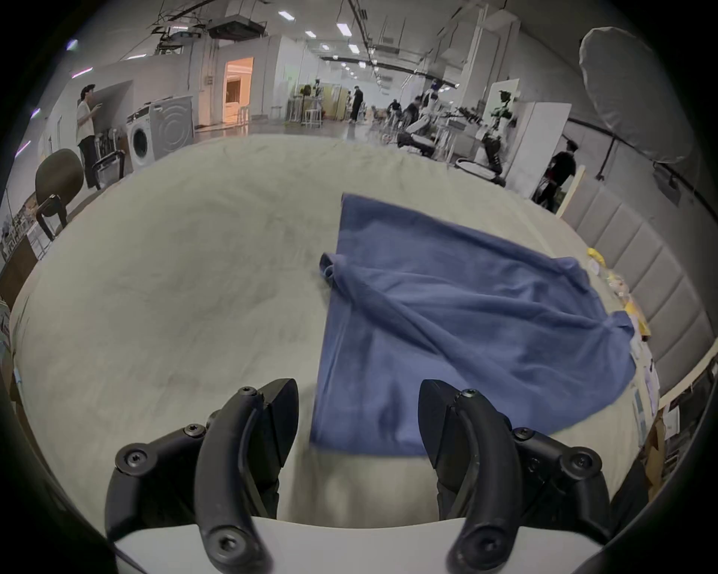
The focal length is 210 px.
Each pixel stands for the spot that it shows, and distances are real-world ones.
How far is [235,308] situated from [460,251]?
0.265 meters

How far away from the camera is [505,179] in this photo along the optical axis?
2.623m

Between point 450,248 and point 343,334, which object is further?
point 450,248

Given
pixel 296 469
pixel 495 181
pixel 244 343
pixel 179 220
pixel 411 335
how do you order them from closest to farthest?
pixel 296 469 < pixel 244 343 < pixel 411 335 < pixel 179 220 < pixel 495 181

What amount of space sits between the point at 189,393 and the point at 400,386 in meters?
0.145

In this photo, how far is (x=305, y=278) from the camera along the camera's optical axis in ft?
0.615

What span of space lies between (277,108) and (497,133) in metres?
5.858

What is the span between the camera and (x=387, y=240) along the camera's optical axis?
243 millimetres

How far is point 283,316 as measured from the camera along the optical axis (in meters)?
0.157

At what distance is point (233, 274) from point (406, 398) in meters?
0.178

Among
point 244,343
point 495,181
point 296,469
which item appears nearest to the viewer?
point 296,469

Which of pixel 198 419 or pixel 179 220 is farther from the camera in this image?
pixel 179 220

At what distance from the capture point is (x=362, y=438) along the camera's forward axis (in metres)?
0.106

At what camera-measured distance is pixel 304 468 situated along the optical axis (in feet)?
0.294

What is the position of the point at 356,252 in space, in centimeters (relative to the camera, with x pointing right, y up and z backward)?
(-0.3, 3.7, -21.9)

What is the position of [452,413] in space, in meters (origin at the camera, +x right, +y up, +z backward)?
(0.036, -0.049, -0.068)

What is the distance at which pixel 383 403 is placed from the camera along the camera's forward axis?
0.403 ft

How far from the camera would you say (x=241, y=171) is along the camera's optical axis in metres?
0.356

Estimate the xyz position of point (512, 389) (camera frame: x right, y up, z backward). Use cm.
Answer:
(13.3, -8.8, -14.0)

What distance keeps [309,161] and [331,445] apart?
523 mm

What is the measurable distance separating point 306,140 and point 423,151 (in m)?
3.397

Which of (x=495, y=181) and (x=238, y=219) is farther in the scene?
(x=495, y=181)

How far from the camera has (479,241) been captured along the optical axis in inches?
11.12
